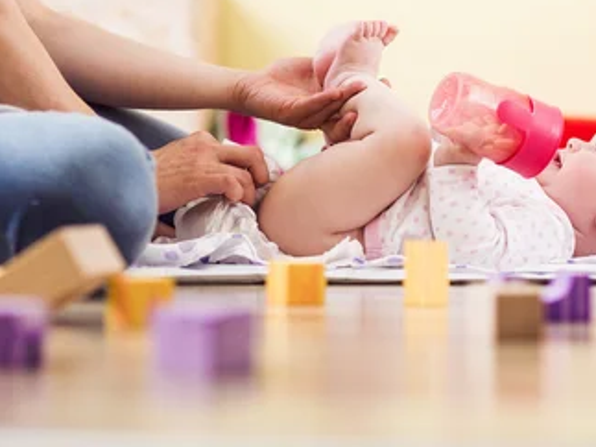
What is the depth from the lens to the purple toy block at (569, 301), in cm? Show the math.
Edges: (567, 273), (567, 322)
Actual size across the view ≈ 3.0 cm
Size in pixels = 322 - 273 = 49 px
Focal length ≈ 3310 px
Depth = focal length × actual size / size in pixels = 3310 × 3.0 / 49 = 202.7 cm
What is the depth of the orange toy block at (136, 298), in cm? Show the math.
Edges: (106, 292), (174, 292)
Actual size across the view ≈ 3.9 cm
Size in pixels = 174 - 106 = 68 px
Depth = focal length × actual size / size in pixels = 3310 × 3.9 / 68 = 189.8 cm
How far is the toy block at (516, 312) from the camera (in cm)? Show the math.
Edges: (517, 283), (517, 341)
Actual size across the view ≈ 3.4 cm
Size in pixels = 341 - 283 = 58 px
Depth = focal length × actual size / size in pixels = 3310 × 3.4 / 58 = 194.0 cm
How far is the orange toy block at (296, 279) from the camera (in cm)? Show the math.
Edges: (265, 282), (326, 282)
Actual size across the view ≈ 3.9 cm
Size in pixels = 326 - 265 = 61 px
Depth = focal length × actual size / size in pixels = 3310 × 3.9 / 61 = 211.6 cm
